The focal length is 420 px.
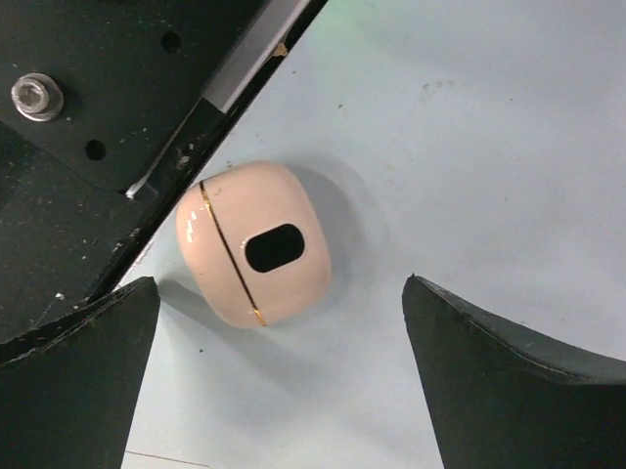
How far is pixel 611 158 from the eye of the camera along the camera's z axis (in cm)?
17.4

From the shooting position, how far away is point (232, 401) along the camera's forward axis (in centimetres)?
16.6

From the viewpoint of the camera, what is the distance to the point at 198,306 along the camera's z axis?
0.504ft

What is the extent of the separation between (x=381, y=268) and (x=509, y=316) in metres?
0.06

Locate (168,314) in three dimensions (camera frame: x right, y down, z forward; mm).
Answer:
(-54, 30, 152)

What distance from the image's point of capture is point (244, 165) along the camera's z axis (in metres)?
0.13

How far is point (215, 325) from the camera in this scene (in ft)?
0.52

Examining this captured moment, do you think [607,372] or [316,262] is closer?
[607,372]

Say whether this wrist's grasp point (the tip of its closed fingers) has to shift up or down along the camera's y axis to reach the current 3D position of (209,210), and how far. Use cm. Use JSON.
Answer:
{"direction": "up", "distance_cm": 2.5}

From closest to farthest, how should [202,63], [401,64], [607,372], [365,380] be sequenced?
[607,372] → [202,63] → [401,64] → [365,380]

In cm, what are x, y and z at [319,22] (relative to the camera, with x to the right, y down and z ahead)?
(0.2, -7.0, 13.9)

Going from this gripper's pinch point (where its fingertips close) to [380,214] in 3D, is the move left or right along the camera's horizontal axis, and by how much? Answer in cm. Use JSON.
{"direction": "right", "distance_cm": 3.7}

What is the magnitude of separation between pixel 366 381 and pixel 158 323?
87 mm

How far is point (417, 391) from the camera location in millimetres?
182

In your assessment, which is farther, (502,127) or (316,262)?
(502,127)

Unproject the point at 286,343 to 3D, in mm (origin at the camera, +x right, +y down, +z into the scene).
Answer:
(-11, 43, 165)

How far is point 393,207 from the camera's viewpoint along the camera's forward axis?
16.0 cm

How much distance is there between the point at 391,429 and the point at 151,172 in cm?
14.5

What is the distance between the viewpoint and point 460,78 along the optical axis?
154mm

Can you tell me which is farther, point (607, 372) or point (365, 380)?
point (365, 380)

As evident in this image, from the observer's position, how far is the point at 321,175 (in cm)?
15.1

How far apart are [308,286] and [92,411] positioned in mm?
71

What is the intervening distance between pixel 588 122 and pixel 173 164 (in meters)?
0.16

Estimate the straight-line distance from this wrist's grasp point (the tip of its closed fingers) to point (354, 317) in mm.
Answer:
37

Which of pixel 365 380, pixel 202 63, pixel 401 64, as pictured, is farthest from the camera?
pixel 365 380

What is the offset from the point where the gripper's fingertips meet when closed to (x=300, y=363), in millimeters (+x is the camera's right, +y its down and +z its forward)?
(7, 34, 19)

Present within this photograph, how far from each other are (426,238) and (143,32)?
12.1 cm
